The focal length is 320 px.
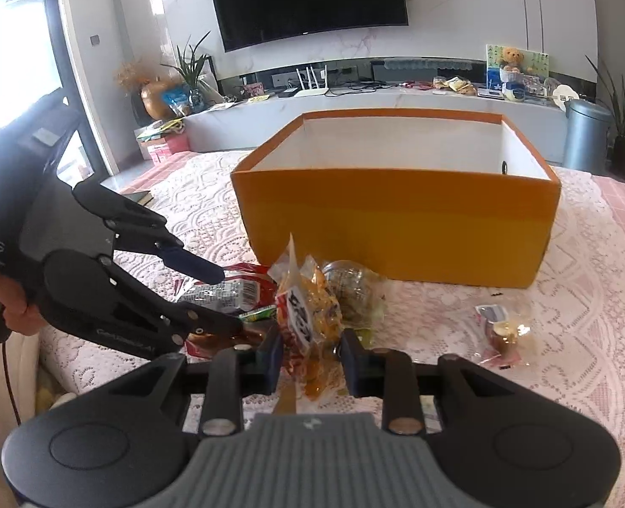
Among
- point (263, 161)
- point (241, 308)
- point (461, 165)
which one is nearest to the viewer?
point (241, 308)

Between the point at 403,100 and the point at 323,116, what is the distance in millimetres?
1324

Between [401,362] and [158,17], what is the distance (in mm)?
2787

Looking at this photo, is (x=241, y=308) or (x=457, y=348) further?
(x=241, y=308)

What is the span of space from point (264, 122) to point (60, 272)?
193.3 centimetres

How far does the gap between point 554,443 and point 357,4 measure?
1901 millimetres

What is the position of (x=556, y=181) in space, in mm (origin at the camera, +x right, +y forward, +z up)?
(191, 191, 59)

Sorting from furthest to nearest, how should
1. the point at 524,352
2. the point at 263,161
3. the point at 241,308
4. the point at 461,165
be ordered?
1. the point at 461,165
2. the point at 263,161
3. the point at 241,308
4. the point at 524,352

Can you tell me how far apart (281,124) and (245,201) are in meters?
1.711

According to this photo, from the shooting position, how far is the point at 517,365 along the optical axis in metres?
0.203

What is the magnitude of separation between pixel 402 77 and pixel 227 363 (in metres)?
1.998

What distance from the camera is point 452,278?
27.9cm

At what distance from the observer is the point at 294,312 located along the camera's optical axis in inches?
5.17

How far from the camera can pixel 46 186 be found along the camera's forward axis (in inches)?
5.56

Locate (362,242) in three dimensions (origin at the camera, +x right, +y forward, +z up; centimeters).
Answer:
(4.5, 28.4, 1.0)

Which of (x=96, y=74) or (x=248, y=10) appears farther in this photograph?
(x=96, y=74)

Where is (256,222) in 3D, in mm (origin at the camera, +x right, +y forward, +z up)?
(-54, 307, 31)

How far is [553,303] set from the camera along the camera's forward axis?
9.37 inches

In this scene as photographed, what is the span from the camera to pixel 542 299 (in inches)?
9.67

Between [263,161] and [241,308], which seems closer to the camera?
[241,308]

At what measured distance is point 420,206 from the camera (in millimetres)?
243

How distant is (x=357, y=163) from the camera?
0.453 m

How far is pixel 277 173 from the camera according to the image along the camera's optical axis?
0.265 m
